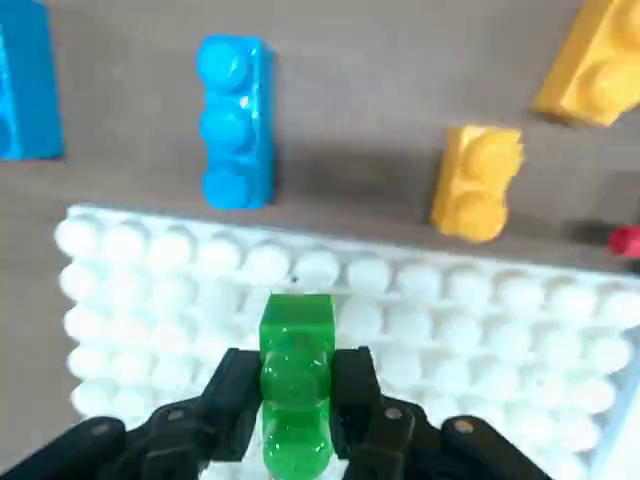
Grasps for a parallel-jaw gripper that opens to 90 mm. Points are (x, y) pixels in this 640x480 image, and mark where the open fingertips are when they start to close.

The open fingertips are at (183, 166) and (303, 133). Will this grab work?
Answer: Yes

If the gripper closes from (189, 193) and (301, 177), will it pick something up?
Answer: Yes

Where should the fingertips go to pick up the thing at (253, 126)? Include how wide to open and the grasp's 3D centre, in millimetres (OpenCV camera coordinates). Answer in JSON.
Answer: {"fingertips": [[194, 132], [289, 120]], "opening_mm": 58, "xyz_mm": [-49, -71, 231]}

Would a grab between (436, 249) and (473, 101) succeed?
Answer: Yes

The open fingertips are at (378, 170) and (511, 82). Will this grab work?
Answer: No

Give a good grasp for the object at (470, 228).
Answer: [[428, 175], [510, 187]]

